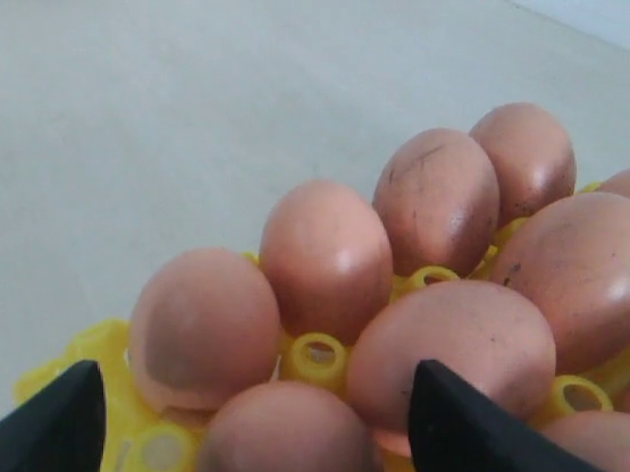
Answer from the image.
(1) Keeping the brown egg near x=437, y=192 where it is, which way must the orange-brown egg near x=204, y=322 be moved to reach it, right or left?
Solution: Right.
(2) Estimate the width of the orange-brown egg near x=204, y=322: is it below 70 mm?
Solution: Yes.
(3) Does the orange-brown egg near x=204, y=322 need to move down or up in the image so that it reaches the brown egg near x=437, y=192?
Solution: Up.
